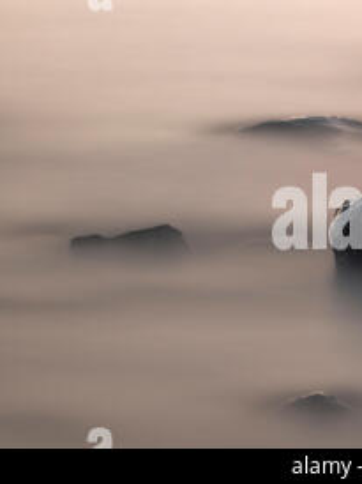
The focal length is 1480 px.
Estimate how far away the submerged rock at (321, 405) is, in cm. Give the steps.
Edge pixels: (288, 405), (347, 405)
Real size: about 18.2 cm
Size in pixels = 347 - 288 = 59 px
Distance = focal length * real size / size in pixels = 1480 * 18.2 / 59 = 456.5 cm
